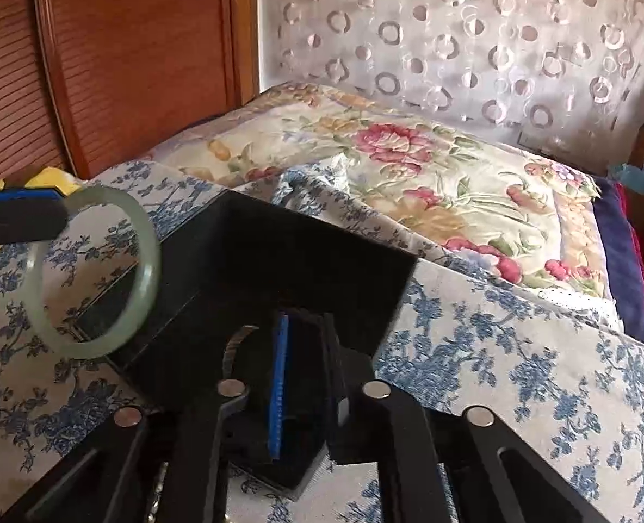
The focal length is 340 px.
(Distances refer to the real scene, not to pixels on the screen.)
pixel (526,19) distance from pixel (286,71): 155.7 cm
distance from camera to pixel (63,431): 13.5 cm
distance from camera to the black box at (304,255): 19.7 cm
